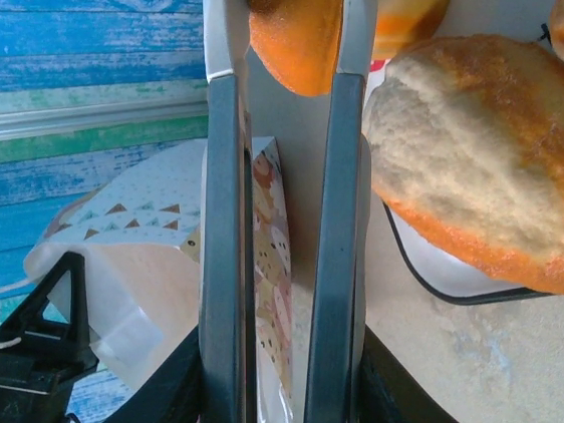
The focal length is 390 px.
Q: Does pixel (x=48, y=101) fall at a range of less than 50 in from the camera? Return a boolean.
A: True
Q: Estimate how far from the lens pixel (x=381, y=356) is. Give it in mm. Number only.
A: 77
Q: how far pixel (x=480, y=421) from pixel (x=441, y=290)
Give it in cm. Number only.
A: 9.6
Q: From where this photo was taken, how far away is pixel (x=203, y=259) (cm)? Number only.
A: 8.2
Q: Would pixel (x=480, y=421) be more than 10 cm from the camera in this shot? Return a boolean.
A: True
